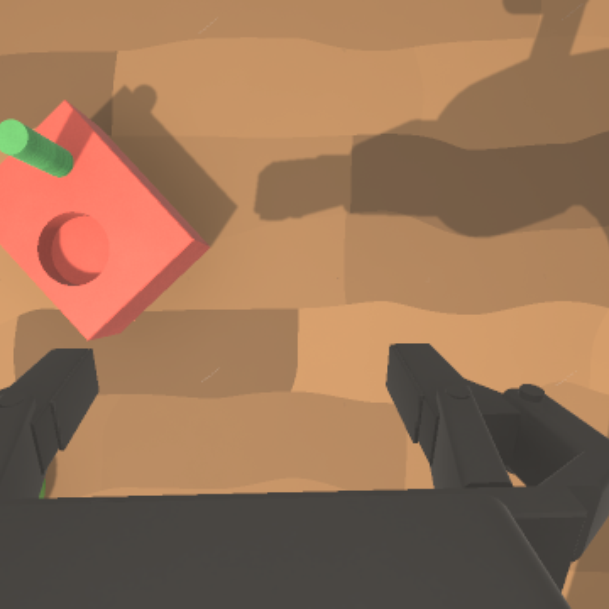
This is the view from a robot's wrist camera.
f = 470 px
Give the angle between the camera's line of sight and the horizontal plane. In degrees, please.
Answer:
88°
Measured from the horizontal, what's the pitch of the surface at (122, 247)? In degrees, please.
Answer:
0°
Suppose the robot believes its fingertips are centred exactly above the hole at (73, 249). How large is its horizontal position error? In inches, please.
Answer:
4 inches
